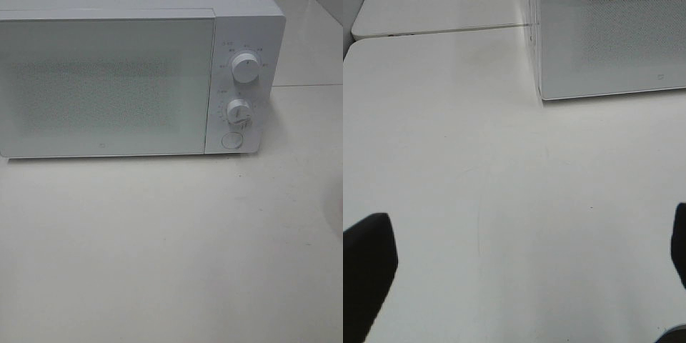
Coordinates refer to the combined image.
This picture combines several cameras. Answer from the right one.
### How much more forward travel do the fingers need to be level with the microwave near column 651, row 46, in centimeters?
39.5 centimeters

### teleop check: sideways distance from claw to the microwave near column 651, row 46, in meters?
right: 0.163 meters

